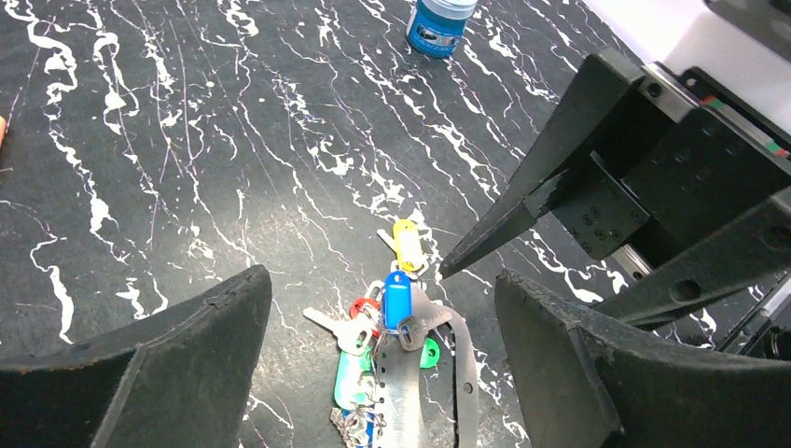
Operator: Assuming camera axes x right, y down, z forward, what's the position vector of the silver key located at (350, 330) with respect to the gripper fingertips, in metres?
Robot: (-0.026, 0.058, 0.148)
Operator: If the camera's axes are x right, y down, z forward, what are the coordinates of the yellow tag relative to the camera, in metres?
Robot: (0.019, 0.025, 0.342)
